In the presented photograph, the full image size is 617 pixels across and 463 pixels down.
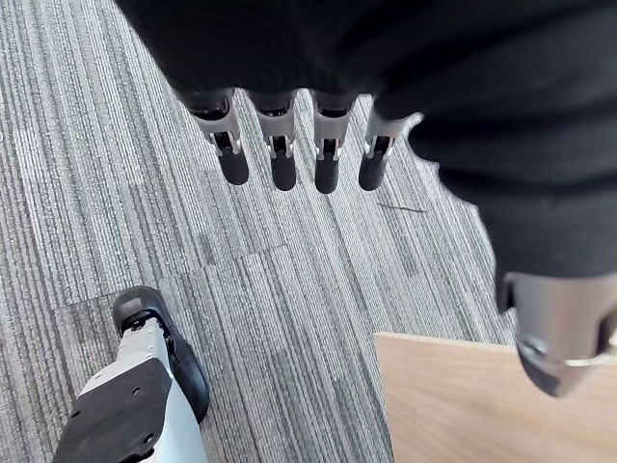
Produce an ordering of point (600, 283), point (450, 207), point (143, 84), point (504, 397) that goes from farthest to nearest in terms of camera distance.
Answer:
point (450, 207)
point (143, 84)
point (504, 397)
point (600, 283)

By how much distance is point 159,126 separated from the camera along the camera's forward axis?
1.513 feet

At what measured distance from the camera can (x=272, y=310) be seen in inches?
17.92

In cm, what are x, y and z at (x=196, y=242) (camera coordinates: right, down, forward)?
(-18.3, 0.4, 44.2)

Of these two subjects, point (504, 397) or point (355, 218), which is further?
point (355, 218)

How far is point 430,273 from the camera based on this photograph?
1.852 ft

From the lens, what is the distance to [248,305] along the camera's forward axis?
1.462 feet

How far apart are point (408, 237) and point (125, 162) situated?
0.493m

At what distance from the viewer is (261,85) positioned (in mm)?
70

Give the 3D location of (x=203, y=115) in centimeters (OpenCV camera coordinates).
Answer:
(-4.4, -4.8, 11.3)

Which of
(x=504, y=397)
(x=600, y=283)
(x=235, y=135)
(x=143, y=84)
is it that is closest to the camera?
(x=600, y=283)

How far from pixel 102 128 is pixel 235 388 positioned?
1.407ft

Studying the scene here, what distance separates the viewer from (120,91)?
1.491 feet

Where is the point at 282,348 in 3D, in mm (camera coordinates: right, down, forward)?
(-52, 166, 446)

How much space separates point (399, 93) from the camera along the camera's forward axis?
52 mm

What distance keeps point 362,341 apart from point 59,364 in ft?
1.371

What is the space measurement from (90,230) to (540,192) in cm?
50.2

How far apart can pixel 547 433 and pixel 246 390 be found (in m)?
0.348

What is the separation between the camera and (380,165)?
156 millimetres

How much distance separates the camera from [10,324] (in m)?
0.354

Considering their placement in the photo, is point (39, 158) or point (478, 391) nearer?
point (478, 391)

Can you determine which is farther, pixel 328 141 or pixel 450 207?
pixel 450 207

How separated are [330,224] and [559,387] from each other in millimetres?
462
